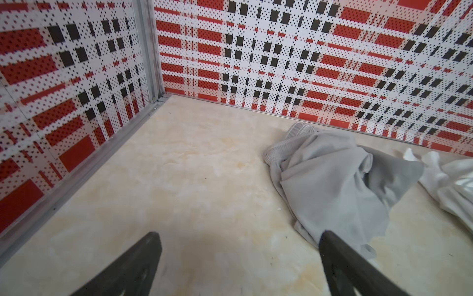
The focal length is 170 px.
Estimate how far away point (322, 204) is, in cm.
22.9
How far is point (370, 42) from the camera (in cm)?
44.4
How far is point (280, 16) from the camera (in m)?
0.43
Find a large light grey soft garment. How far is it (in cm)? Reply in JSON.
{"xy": [340, 183], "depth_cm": 21.7}
